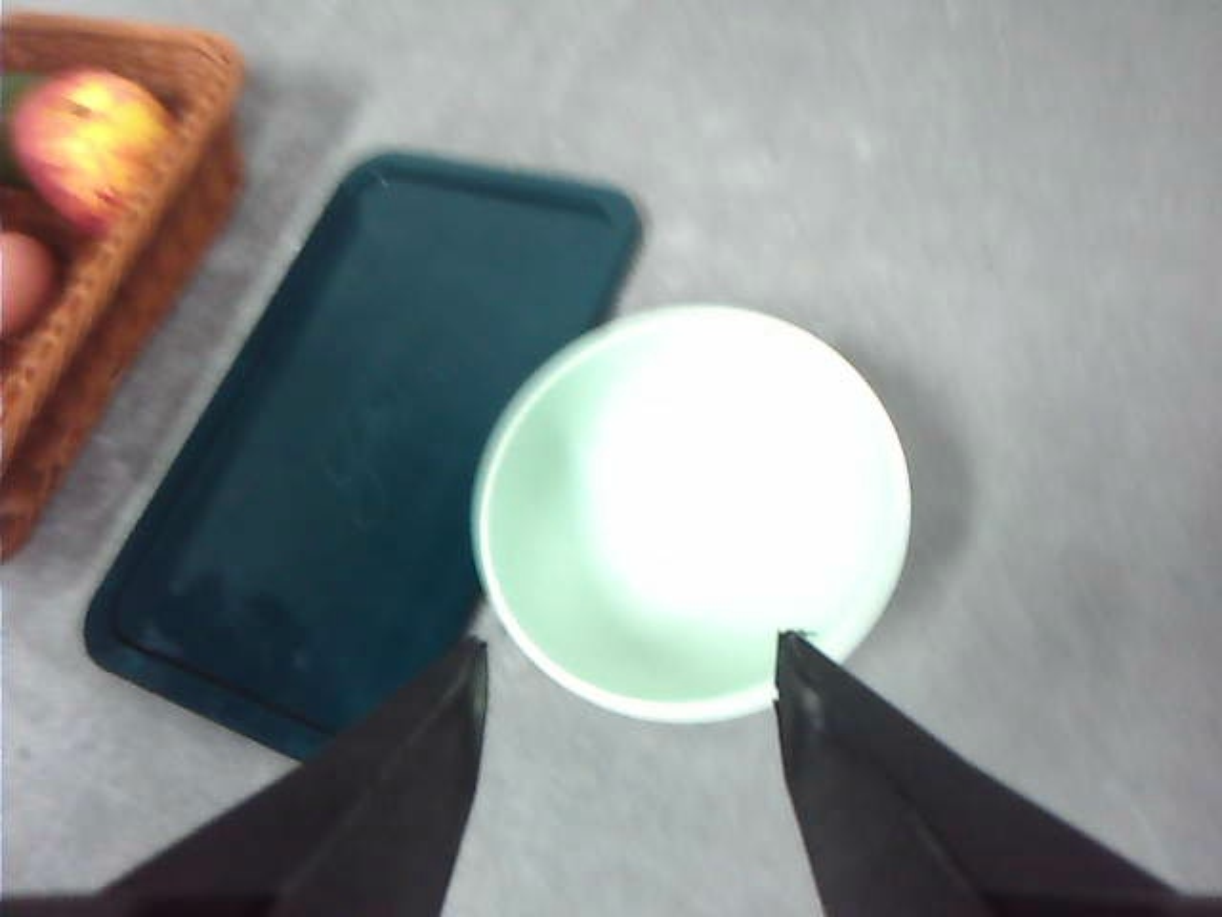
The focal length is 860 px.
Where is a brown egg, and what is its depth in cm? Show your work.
Pixel: (27, 262)
Edge pixels: (28, 235), (28, 327)
Apparent size = 327 - 235 = 92 px
True size ~ 4.4 cm
Distance = focal length * true size / apparent size = 860 * 4.4 / 92 = 41.1 cm
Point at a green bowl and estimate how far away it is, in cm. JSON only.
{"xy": [694, 495], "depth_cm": 33.3}
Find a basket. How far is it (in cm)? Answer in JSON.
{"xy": [125, 276], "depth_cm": 38.8}
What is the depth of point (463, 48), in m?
0.458
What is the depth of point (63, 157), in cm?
38.2
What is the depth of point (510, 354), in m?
0.370
